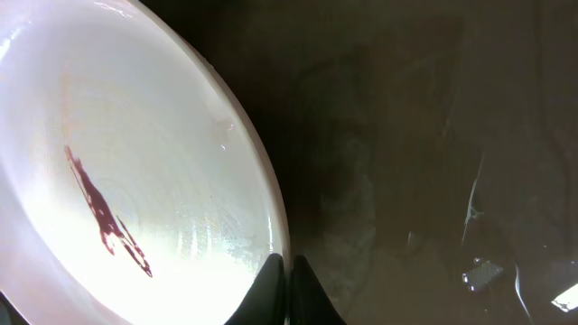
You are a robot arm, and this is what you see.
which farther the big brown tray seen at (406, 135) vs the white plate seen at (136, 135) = The white plate.
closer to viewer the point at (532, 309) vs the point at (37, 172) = The point at (532, 309).
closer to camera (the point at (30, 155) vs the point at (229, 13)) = The point at (229, 13).
